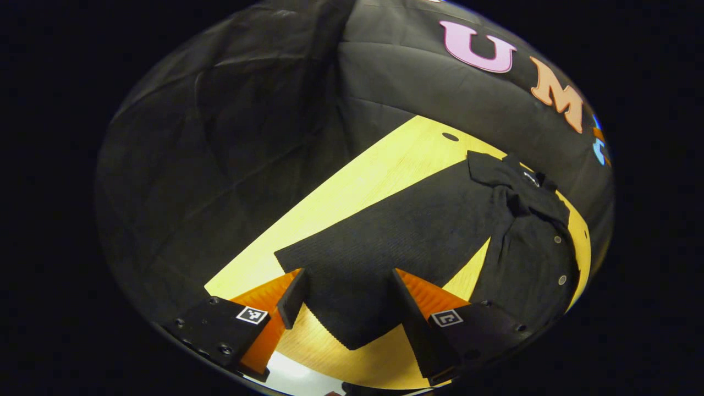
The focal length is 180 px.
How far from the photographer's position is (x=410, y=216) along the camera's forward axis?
0.189 m

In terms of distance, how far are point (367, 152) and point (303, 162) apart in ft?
1.182

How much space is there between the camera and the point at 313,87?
1.527 feet

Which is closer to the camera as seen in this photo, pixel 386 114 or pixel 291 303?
pixel 291 303

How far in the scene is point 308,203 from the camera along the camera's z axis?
19.9 cm

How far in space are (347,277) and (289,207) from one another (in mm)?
516

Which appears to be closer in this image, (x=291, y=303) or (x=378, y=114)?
(x=291, y=303)

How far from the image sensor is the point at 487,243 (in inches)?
6.35

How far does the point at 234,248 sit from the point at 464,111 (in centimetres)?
93.3

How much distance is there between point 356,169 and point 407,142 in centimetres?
16.8

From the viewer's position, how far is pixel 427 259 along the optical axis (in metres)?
0.150

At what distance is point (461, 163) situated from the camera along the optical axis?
11.44 inches

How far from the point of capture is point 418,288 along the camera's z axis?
100 millimetres

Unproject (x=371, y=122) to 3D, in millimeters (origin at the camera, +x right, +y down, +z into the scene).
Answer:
(82, -365, 660)

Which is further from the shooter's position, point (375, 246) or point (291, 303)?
point (375, 246)

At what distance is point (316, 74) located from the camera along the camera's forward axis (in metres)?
0.443

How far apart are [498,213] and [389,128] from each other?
57.7 cm

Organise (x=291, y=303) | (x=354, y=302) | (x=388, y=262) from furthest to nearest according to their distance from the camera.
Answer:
(x=388, y=262) > (x=354, y=302) > (x=291, y=303)

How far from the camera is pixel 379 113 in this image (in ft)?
2.018

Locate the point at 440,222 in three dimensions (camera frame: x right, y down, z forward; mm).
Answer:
(105, 30, 185)

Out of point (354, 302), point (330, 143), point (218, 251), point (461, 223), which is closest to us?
point (354, 302)

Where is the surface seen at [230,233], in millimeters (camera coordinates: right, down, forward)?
(-346, 109, 402)

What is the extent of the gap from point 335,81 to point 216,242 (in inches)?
30.74
